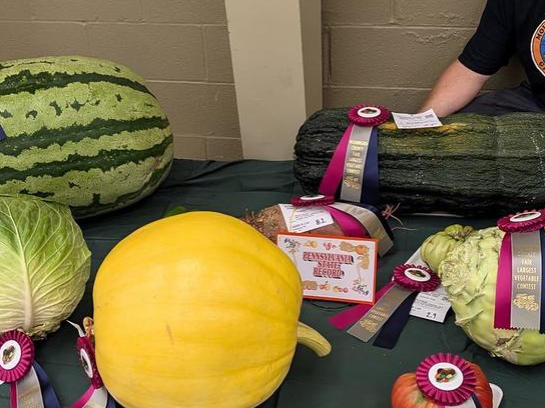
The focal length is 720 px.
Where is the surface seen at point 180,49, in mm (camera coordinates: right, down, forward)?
(-436, -734, 3376)

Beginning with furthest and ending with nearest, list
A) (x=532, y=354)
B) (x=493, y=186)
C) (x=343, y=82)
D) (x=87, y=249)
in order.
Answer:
(x=343, y=82), (x=493, y=186), (x=87, y=249), (x=532, y=354)

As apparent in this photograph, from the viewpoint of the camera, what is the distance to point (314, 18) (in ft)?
9.69

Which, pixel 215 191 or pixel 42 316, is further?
pixel 215 191

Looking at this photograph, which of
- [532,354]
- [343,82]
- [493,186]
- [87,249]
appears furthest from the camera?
[343,82]

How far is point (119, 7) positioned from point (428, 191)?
1821mm

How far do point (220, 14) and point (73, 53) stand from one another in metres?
0.78

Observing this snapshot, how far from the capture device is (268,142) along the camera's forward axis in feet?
9.74

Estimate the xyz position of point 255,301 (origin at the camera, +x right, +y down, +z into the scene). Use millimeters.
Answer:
(-33, 190, 1399)

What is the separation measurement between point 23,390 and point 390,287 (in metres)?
0.96

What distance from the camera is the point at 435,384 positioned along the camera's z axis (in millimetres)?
1417

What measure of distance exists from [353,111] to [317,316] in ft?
2.62

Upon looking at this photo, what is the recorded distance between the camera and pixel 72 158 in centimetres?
217

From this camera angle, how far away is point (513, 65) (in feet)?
10.3

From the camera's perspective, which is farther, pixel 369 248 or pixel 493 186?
pixel 493 186

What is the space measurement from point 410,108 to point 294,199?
1.38m

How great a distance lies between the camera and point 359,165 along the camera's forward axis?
2.30m

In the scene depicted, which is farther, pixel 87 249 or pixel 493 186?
pixel 493 186

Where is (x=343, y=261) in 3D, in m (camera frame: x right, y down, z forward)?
(0.18, 0.15, 1.89)

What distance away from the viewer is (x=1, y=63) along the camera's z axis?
2.31 metres

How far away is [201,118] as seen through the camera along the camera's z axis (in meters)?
3.55

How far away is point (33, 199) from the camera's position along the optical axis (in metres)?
1.85

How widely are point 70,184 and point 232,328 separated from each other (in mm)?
1044
